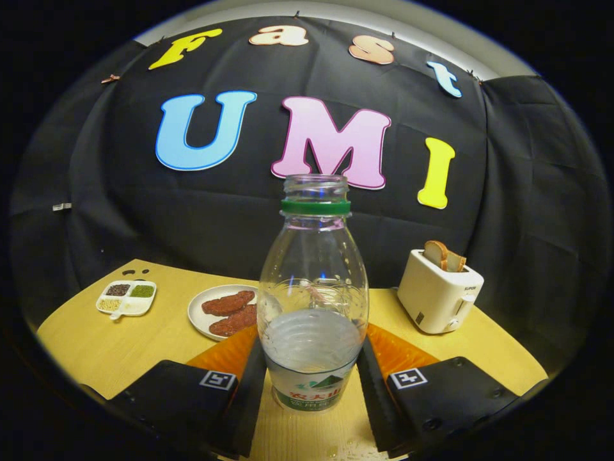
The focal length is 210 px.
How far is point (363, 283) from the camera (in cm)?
9.8
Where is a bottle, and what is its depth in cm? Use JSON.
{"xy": [313, 287], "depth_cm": 8.7}
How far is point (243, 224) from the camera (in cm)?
56.3
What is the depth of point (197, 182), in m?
0.506
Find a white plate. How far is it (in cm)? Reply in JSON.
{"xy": [203, 319], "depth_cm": 35.8}
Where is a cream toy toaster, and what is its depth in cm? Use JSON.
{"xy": [439, 292], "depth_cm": 35.4}
